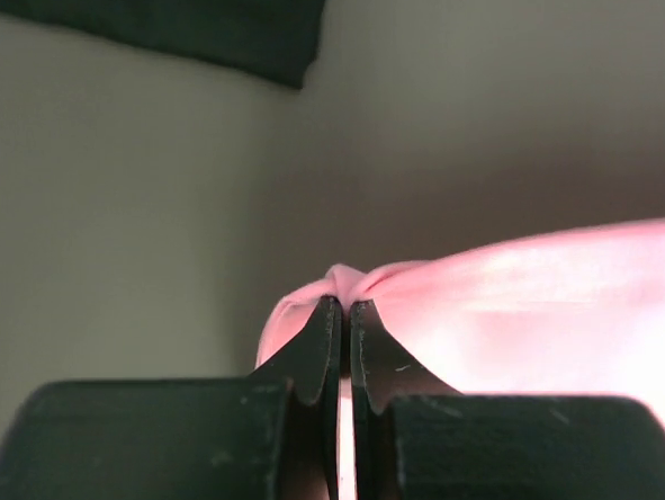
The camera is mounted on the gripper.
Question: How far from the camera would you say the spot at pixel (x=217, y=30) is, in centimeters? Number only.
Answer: 29.4

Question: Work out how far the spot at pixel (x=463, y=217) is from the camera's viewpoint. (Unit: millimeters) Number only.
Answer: 324

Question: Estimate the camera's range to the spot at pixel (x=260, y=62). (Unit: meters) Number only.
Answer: 0.297

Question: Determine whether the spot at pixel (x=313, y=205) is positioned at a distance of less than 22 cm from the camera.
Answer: Nope.

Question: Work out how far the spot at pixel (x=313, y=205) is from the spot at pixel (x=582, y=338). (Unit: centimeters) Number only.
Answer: 19.7

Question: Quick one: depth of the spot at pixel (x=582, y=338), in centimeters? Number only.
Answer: 26.6

